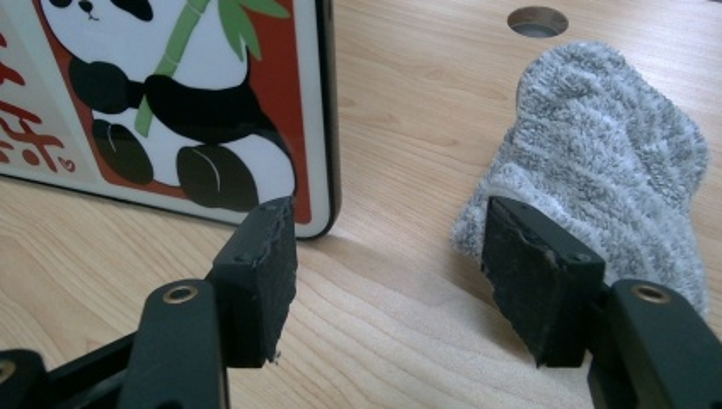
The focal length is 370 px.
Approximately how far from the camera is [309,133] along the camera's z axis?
0.590 feet

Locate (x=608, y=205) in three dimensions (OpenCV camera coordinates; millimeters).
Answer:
(98, 0, 144)

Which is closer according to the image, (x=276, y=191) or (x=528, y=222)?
(x=528, y=222)

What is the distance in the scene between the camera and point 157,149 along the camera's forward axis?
8.22 inches

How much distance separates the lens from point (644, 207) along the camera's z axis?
144mm

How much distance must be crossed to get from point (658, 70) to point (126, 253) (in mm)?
385

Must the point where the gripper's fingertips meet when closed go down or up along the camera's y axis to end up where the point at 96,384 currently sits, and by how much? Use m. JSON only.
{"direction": "down", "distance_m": 0.023}

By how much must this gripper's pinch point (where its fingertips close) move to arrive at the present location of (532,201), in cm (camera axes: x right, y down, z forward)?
(6.3, -0.7, 4.1)

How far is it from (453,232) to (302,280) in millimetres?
86

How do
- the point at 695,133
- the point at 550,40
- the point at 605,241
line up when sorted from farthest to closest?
the point at 550,40
the point at 695,133
the point at 605,241

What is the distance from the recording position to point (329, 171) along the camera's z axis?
19.1 centimetres

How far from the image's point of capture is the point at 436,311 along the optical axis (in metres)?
0.188

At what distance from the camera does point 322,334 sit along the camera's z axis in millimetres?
186

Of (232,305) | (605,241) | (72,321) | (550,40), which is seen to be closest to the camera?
(232,305)

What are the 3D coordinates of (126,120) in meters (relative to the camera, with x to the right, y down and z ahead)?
(-0.129, -0.046, 0.203)

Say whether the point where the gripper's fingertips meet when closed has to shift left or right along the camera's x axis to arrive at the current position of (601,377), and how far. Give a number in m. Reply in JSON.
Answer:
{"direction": "right", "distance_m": 0.034}

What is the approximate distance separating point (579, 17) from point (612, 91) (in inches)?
7.74

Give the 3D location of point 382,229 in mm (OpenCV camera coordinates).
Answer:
(13, 15, 217)

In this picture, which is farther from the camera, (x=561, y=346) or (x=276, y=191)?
(x=276, y=191)

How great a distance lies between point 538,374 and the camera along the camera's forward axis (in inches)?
6.57

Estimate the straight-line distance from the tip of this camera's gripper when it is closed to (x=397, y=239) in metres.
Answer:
0.102

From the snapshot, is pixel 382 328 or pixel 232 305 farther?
pixel 382 328

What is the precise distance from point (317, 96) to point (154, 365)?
0.139 meters

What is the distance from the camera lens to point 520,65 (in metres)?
0.286

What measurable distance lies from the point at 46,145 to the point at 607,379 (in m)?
0.297

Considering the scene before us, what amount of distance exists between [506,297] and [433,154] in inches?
6.55

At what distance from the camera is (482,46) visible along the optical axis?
0.304 meters
